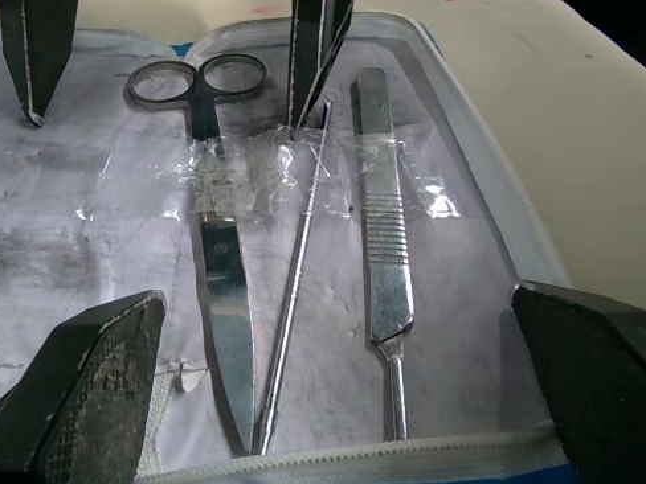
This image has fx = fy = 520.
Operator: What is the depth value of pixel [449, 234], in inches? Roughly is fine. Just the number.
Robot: 5
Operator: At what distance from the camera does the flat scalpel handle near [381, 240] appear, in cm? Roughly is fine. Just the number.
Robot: 11
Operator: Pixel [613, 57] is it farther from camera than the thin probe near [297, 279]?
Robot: yes
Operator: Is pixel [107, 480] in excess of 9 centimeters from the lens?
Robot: no
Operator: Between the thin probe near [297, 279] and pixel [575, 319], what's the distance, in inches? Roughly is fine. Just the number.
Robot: 2
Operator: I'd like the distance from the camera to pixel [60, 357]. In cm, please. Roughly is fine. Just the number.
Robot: 6
